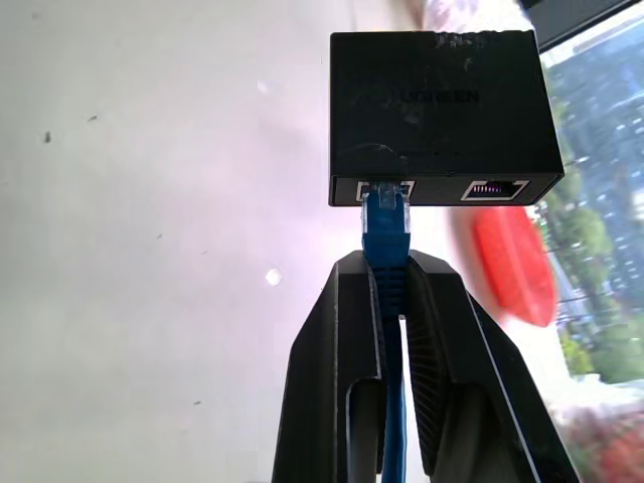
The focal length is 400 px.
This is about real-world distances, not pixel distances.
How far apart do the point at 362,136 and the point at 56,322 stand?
10.2 cm

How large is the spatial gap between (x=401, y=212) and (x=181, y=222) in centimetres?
10.2

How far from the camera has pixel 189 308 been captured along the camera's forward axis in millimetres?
153

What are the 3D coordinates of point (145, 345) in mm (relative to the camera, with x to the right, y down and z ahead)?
(-58, 35, 134)

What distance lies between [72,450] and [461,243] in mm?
340

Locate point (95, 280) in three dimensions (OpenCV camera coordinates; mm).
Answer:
(-72, 13, 128)

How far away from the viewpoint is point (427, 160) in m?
0.094

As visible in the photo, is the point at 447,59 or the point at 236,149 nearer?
the point at 447,59

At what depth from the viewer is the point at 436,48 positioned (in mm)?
102

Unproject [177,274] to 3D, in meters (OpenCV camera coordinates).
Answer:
(-0.054, 0.013, 0.153)

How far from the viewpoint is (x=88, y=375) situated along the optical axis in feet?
0.384

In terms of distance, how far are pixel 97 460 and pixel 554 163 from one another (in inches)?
5.67

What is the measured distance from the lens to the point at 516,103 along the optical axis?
0.317ft

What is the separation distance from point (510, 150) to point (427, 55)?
0.033 meters

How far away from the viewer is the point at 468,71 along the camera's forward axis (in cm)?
9.9

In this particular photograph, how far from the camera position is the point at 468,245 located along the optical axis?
382 mm

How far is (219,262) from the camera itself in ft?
0.565

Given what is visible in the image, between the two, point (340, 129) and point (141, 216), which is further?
point (141, 216)

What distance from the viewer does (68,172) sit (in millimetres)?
131

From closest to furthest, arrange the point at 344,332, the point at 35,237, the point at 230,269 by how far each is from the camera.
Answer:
the point at 344,332
the point at 35,237
the point at 230,269

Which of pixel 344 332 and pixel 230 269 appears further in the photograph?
pixel 230 269

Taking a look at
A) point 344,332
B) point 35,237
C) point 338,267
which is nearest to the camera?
point 344,332

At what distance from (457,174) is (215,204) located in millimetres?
119
